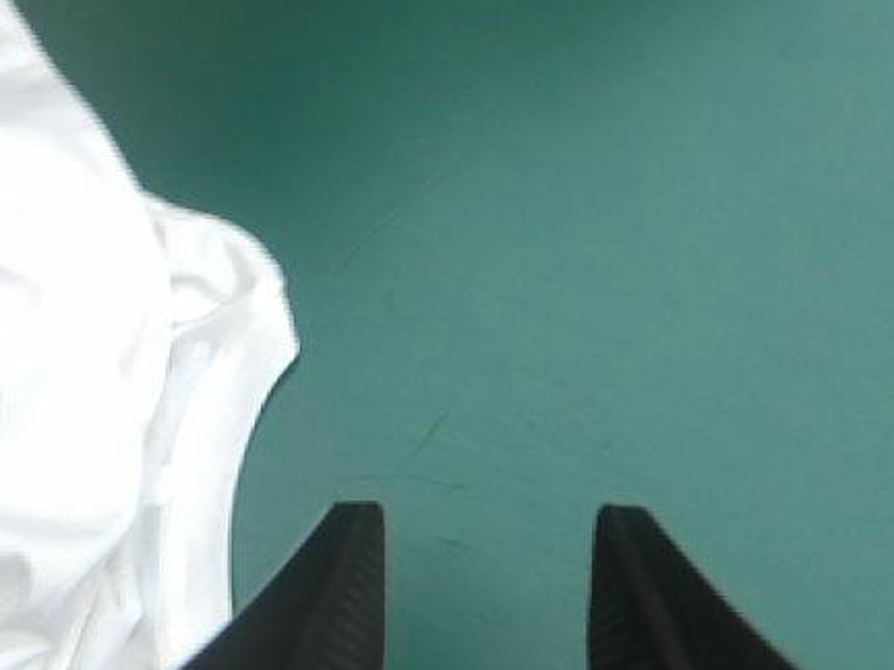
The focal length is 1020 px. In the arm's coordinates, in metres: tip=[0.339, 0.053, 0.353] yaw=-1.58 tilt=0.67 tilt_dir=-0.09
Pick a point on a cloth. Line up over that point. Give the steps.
Cloth: at (54, 348)
Where the gripper would land: (431, 611)
Gap right in the picture ≈ -0.134 m
Gap up in the picture ≈ 0.085 m
Picture right, in the arm's axes = (cos(yaw), sin(yaw)) = (cos(-1.58), sin(-1.58)) = (-0.009, -1.000)
Picture up, in the arm's axes = (-sin(yaw), cos(yaw)) = (1.000, -0.009)
Move = gap right × picture right + gap up × picture up = -0.134 × (-0.009, -1.000) + 0.085 × (1.000, -0.009) = (0.086, 0.133) m
Target = tip + move = (0.339, 0.053) + (0.086, 0.133) = (0.425, 0.186) m
Length of the move = √(0.086² + 0.133²) = 0.158 m
Lined up before the move (within 0.02 m)? 0.158 ≥ 0.02, so no
